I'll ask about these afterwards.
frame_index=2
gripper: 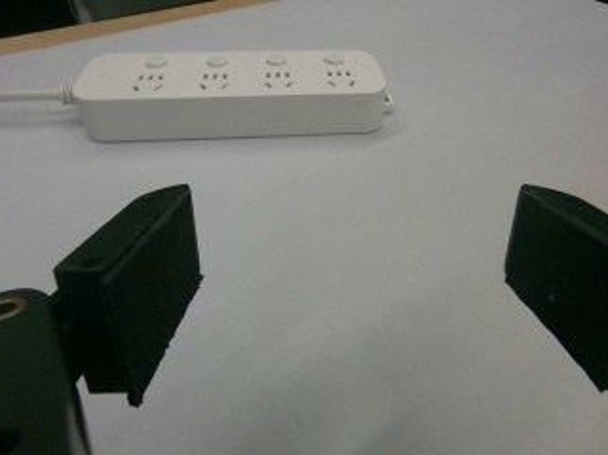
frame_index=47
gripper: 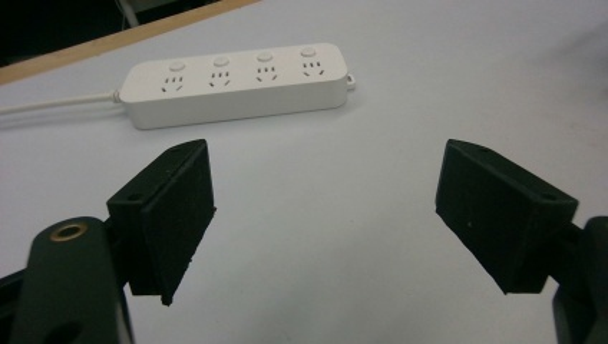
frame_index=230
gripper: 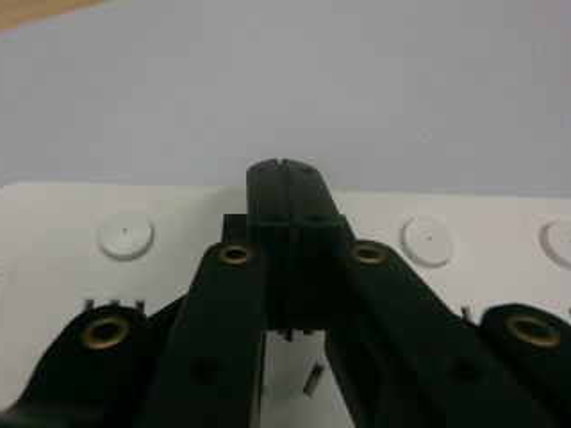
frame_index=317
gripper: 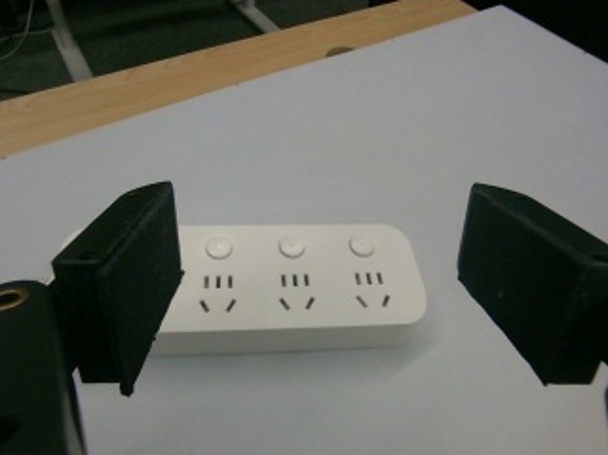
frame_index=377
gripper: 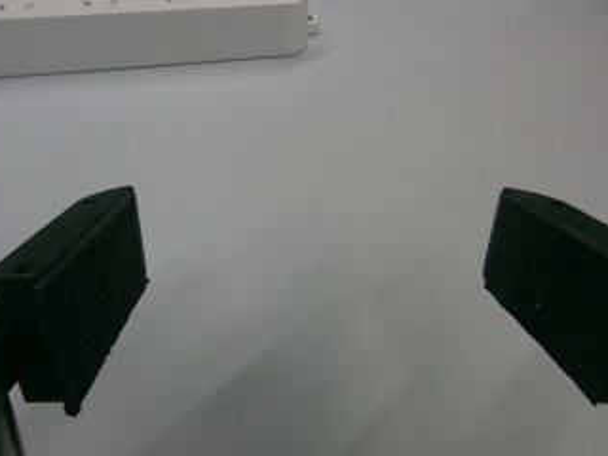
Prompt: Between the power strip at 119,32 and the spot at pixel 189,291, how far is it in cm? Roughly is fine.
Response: approximately 16 cm

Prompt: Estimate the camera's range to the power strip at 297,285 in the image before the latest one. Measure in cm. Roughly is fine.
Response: approximately 23 cm

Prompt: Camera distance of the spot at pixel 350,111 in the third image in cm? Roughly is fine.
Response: approximately 18 cm

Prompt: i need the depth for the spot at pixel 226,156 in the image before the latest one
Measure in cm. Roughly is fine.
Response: approximately 33 cm

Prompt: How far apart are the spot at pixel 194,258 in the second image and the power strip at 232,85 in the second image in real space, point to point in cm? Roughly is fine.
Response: approximately 15 cm

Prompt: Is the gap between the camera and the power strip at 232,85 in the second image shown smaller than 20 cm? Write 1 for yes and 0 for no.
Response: 0

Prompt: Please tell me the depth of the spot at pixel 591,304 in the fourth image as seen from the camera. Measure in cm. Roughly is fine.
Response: approximately 7 cm

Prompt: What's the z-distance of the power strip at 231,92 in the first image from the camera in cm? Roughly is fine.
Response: approximately 27 cm

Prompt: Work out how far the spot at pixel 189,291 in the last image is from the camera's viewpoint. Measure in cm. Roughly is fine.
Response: approximately 14 cm

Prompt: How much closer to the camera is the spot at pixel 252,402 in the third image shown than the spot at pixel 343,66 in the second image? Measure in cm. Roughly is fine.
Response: 24 cm

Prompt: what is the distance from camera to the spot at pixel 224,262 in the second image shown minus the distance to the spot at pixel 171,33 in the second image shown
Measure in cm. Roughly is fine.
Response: approximately -22 cm

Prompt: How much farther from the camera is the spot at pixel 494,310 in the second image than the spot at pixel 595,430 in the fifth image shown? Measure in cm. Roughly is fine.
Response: 5 cm

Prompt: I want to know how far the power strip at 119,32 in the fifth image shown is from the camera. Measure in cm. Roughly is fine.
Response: approximately 22 cm

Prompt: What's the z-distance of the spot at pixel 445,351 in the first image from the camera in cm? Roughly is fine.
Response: approximately 17 cm

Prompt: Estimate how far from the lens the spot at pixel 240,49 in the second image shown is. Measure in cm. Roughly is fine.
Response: approximately 38 cm

